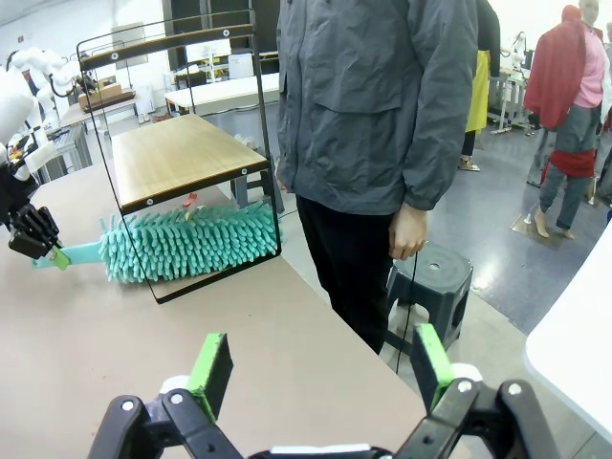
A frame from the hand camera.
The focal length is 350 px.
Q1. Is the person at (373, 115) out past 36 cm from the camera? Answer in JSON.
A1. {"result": true}

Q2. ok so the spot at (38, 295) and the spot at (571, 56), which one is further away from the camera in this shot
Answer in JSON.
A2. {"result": "spot at (571, 56)"}

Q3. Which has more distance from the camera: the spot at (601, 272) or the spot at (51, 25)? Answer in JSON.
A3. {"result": "spot at (51, 25)"}

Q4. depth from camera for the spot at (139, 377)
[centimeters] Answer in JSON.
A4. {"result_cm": 36.1}

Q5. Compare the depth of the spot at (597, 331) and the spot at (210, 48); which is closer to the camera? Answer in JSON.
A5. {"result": "spot at (597, 331)"}

